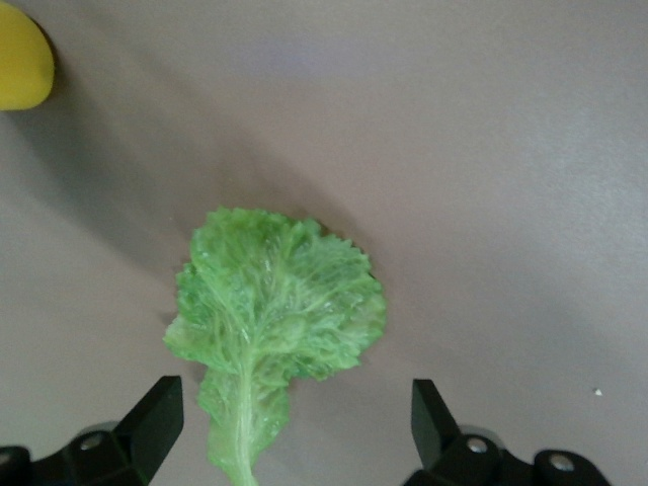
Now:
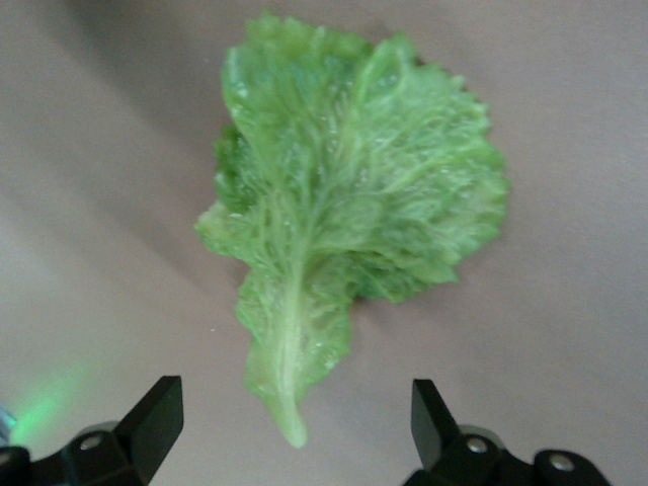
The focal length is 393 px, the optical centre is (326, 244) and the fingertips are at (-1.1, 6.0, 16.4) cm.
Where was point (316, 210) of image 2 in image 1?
[259, 326]
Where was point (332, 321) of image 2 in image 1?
[274, 399]
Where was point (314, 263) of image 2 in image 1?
[259, 360]
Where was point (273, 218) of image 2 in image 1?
[226, 328]
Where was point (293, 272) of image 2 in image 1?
[244, 370]
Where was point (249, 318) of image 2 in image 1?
[209, 405]
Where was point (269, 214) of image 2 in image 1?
[223, 325]
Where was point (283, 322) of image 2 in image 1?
[238, 407]
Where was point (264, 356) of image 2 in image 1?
[224, 435]
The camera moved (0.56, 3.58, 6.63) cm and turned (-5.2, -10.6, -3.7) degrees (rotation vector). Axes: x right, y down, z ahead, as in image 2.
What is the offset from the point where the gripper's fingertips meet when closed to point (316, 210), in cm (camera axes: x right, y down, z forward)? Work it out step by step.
In image 1: (259, 326)
Lens distortion: small
With the camera's turn undone = (259, 326) rotated by (5.2, 10.6, 3.7) degrees = (329, 286)
Parallax in y = 286 - 210 = 76 px
Pixels from centre = 286 - 244 = 42 px
Depth = (focal length × move down - pixels from centre × move ahead) / parallax = (393 × 3.58 - 42 × 6.63) / 76 = (1406.94 - 278.46) / 76 = 1128.48 / 76 = 14.8 cm
Right of the camera = (x - centre x) × depth / focal length = (316 - 326) × 14.8 / 393 = -0.4 cm
Down from the camera = (y - centre y) × depth / focal length = (210 - 244) × 14.8 / 393 = -1.3 cm
From the fingertips = (right, down, depth) - fingertips = (-0.4, -1.3, 14.8) - (-1.1, 6.0, 16.4) = (0.7, -7.3, -1.6) cm
Between the fingers? no
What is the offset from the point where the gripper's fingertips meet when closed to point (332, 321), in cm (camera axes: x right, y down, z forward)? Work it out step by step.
In image 1: (274, 399)
Lens distortion: small
With the camera's turn undone = (274, 399) rotated by (5.2, 10.6, 3.7) degrees = (339, 357)
Parallax in y = 357 - 321 = 36 px
Pixels from centre = 357 - 244 = 113 px
Depth = (focal length × move down - pixels from centre × move ahead) / parallax = (393 × 3.58 - 113 × 6.63) / 36 = (1406.94 - 749.19) / 36 = 657.75 / 36 = 18.3 cm
Right of the camera = (x - centre x) × depth / focal length = (332 - 326) × 18.3 / 393 = 0.3 cm
Down from the camera = (y - centre y) × depth / focal length = (321 - 244) × 18.3 / 393 = 3.6 cm
From the fingertips = (right, down, depth) - fingertips = (0.3, 3.6, 18.3) - (-1.1, 6.0, 16.4) = (1.4, -2.4, 1.9) cm
Between the fingers? no
